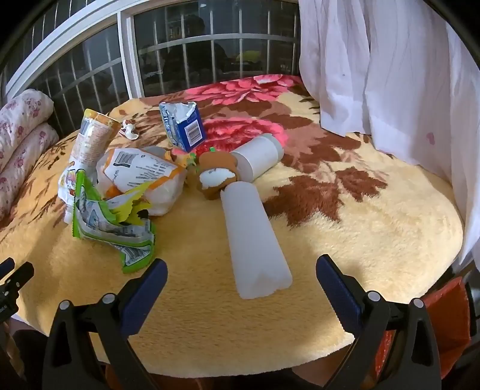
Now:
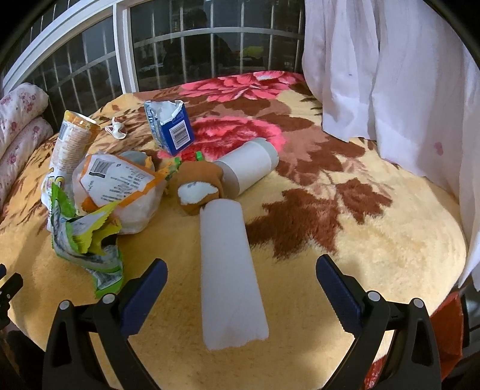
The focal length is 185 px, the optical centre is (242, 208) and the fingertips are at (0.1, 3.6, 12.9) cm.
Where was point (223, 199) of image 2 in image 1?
[241, 182]
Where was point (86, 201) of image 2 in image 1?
[111, 189]
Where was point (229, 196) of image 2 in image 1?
[245, 180]
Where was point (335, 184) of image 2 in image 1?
[335, 171]
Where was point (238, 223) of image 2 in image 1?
[256, 200]
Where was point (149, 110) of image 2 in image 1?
[164, 111]
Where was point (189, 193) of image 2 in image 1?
[210, 178]
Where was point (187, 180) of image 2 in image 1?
[208, 167]
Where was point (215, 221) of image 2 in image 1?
[235, 200]
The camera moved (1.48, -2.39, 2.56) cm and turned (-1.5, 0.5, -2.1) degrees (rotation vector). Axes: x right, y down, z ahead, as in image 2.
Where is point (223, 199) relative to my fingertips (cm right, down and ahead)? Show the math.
In image 1: (241, 182)
Lens distortion: small
Corrected for the turn = (241, 182) rotated by (1.5, -0.5, 2.1) degrees = (240, 177)
Disparity in y = 177 − 199 = -22 px
Pixels from centre = 177 − 208 = -31 px
Depth = (focal length × move down − pixels from centre × move ahead) / disparity = (185 × (-2.39) − (-31) × 2.56) / (-22) = (-442.15 − (-79.36)) / (-22) = -362.79 / (-22) = 16.5 cm
Right of the camera = (x − centre x) × depth / focal length = (223 − 242) × 16.5 / 185 = -1.7 cm
Down from the camera = (y − centre y) × depth / focal length = (199 − 208) × 16.5 / 185 = -0.8 cm
From the fingertips = (right, down, depth) − fingertips = (-1.7, -0.8, 16.5) − (0.1, 3.6, 12.9) = (-1.8, -4.4, 3.6) cm
Between the fingers? no
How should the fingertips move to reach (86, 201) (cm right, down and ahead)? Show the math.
In image 1: (111, 189)
Lens distortion: too large to triangulate
Depth by eye ≈ 14.2 cm
Right of the camera ≈ -16.3 cm
Down from the camera ≈ -0.7 cm
From the fingertips = (right, down, depth) − fingertips = (-16.3, -0.7, 14.2) − (0.1, 3.6, 12.9) = (-16.4, -4.3, 1.3) cm
Between the fingers? no
